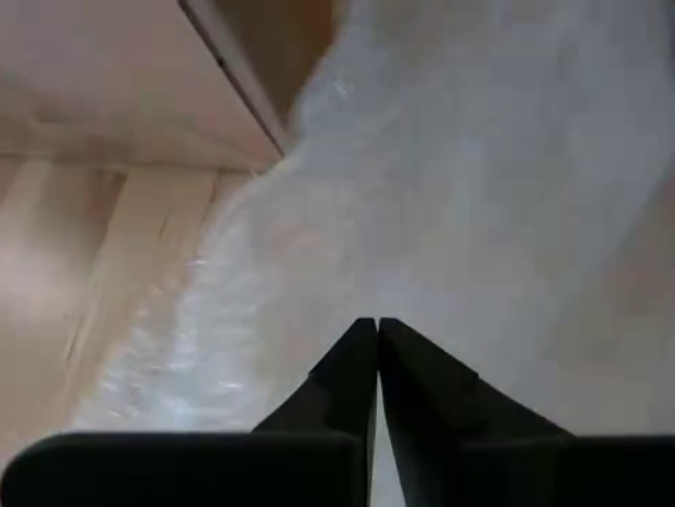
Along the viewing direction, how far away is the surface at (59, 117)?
7 in
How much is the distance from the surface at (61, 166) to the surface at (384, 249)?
7 in
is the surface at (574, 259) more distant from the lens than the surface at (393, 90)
no
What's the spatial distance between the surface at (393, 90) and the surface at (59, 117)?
6 in
